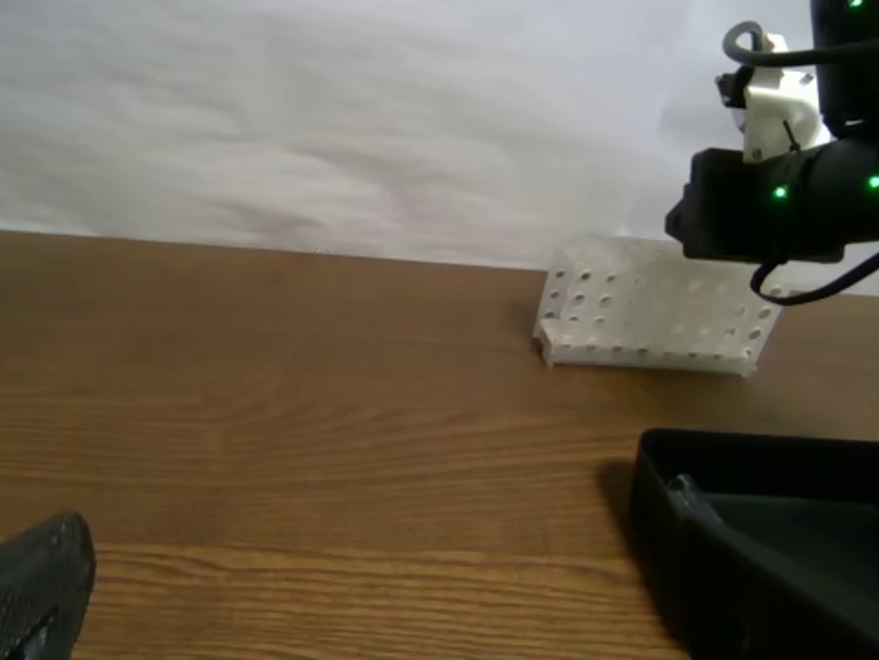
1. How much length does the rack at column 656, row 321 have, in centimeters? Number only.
18.7
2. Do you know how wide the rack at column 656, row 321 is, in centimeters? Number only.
10.3
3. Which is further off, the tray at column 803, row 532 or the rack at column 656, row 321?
rack
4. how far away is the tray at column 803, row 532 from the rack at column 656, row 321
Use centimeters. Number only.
18.1
